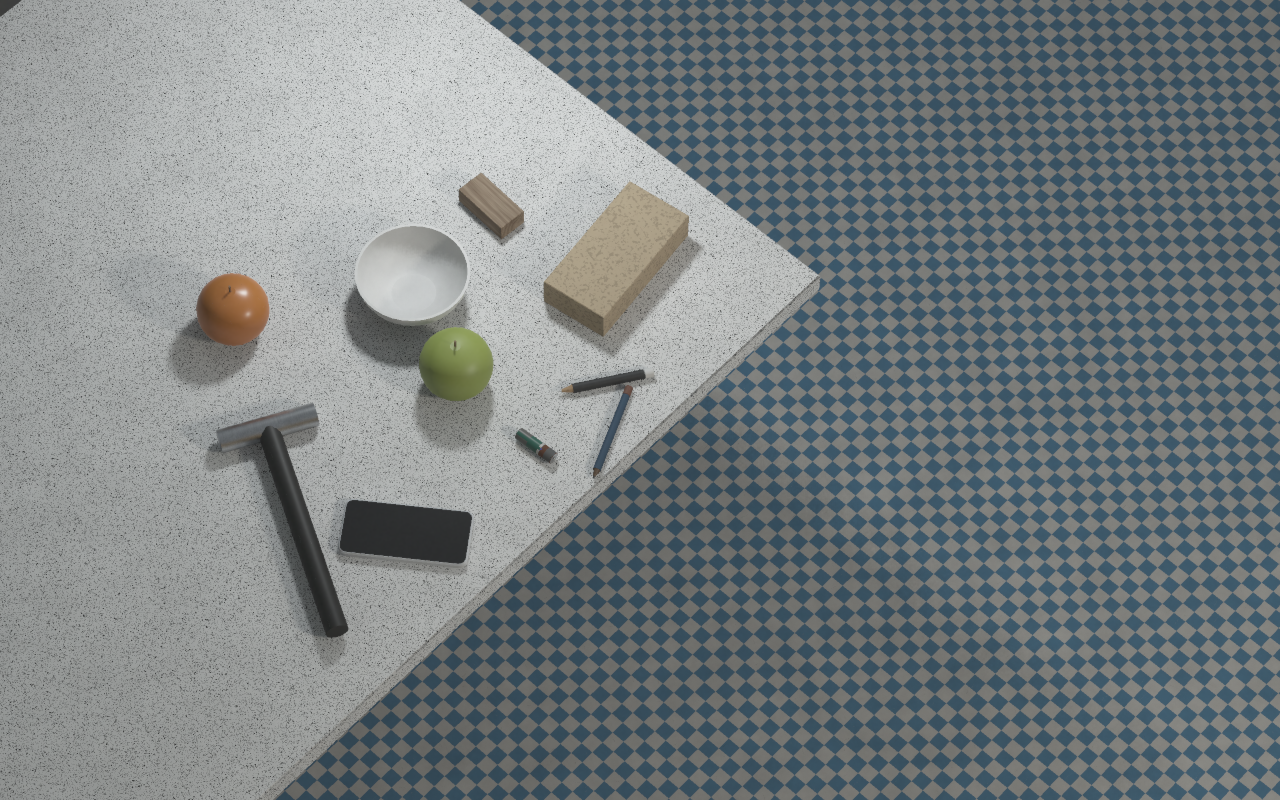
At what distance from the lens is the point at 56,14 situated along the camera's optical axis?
13.686 feet

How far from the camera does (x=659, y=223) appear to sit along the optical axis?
3.987 metres

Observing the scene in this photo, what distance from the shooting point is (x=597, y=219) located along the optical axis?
3.988 metres

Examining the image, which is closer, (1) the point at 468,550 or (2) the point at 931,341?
(1) the point at 468,550

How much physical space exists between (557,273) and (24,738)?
2.569ft

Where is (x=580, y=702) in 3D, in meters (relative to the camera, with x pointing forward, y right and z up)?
(4.458, -0.075, -0.381)

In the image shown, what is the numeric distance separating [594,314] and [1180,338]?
1.131 metres

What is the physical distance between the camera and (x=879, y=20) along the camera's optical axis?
5.014 meters

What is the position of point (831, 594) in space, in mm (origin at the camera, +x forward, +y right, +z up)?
(4543, 246, -250)

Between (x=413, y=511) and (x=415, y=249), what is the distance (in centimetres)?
33.2

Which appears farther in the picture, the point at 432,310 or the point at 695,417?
the point at 695,417

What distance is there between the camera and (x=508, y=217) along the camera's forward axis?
157.83 inches

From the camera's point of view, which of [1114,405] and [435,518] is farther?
[1114,405]

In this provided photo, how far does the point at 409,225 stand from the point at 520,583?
72.3cm

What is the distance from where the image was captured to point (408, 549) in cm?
380.5

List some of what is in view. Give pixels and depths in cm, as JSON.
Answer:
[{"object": "hammer", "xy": [292, 500], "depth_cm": 381.4}, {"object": "pen", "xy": [612, 430], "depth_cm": 388.5}]

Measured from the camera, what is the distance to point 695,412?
4.678m

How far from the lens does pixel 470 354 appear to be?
385.8 centimetres
